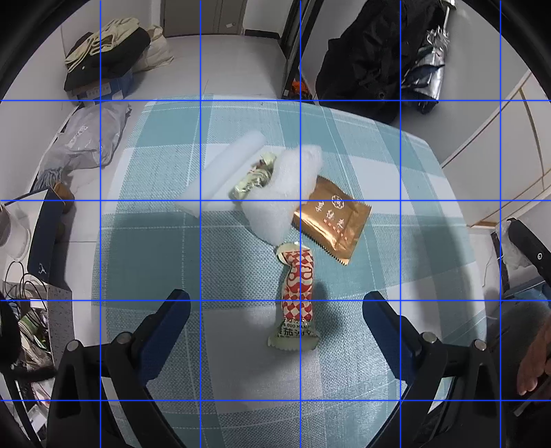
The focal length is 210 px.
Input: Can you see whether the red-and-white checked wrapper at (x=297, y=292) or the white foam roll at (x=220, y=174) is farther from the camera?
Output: white foam roll
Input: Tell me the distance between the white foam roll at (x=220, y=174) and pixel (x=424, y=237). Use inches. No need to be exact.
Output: 7
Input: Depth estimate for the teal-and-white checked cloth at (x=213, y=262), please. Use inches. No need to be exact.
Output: 5
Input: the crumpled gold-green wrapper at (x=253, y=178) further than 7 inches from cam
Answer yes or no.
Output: no
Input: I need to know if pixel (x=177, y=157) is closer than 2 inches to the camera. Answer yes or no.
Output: no
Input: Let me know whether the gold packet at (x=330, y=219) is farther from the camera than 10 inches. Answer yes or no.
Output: no
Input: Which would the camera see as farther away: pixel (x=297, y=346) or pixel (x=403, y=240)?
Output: pixel (x=403, y=240)
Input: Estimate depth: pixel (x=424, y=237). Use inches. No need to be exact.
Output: 7
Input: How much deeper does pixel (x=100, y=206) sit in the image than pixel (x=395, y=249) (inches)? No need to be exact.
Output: 12
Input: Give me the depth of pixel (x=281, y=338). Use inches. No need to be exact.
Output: 4
